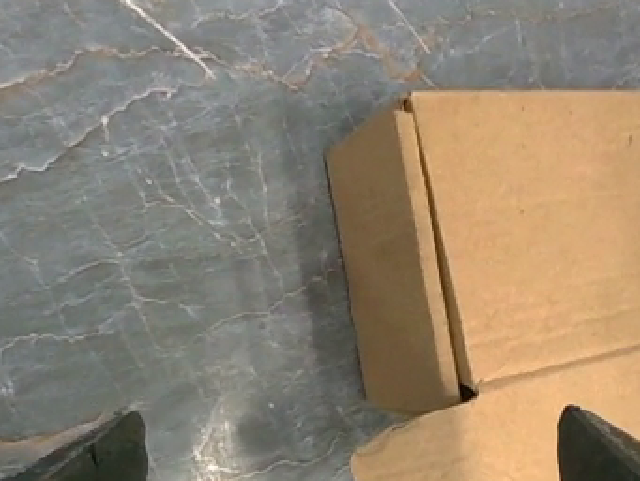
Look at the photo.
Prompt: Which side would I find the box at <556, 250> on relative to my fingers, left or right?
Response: right

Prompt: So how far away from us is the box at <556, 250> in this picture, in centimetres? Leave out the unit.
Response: 23.6

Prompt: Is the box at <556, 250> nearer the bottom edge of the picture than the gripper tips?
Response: no

